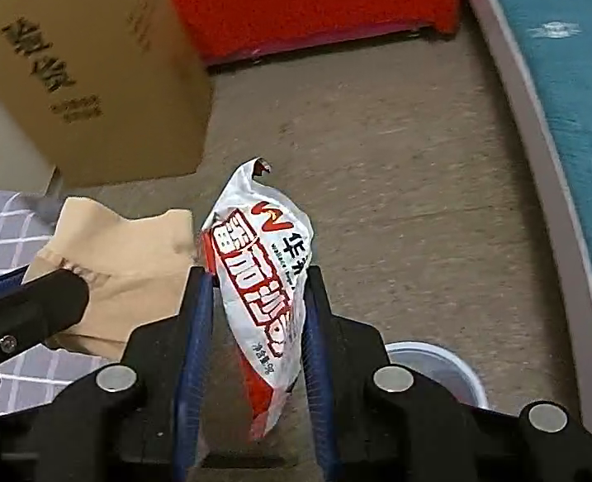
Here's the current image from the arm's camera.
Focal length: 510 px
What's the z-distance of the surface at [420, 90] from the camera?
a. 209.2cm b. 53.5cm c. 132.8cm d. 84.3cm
c
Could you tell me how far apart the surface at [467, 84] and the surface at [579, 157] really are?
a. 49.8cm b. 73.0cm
b
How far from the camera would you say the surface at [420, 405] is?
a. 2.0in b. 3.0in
b
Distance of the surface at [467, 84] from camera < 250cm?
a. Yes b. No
a
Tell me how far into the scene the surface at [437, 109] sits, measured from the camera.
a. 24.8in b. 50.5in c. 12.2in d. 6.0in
b
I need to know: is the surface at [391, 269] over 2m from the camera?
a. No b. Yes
a
